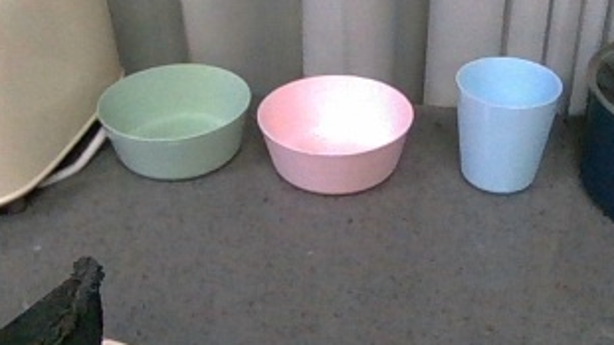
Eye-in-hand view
Input: The pink bowl located at column 333, row 129 doesn't move. Which way, right or left, does the green bowl located at column 171, row 119 need to travel in the image to reach it?
Output: Right.
Input: Is the green bowl located at column 171, row 119 narrower than 20 cm or not?
Output: Yes.
